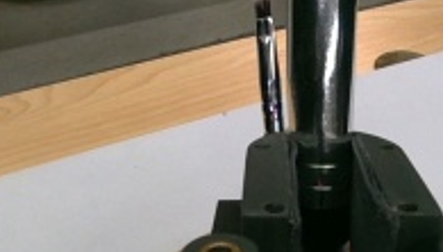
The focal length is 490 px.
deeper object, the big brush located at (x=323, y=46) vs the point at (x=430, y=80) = The point at (x=430, y=80)
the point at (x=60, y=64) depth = 141 centimetres
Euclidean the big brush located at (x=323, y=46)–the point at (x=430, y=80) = 24 centimetres
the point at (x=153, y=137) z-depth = 27 centimetres
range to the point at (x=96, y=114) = 32 centimetres
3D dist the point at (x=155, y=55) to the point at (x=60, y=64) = 26 centimetres
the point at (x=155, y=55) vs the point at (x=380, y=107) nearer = The point at (x=380, y=107)
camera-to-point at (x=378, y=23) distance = 39 centimetres
